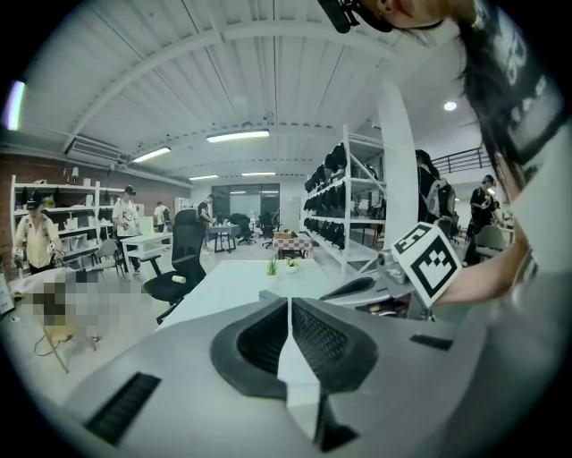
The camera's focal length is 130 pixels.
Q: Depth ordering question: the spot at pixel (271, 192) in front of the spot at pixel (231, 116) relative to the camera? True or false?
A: False.
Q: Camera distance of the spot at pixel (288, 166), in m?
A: 4.47
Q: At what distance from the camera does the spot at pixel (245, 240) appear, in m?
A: 4.93
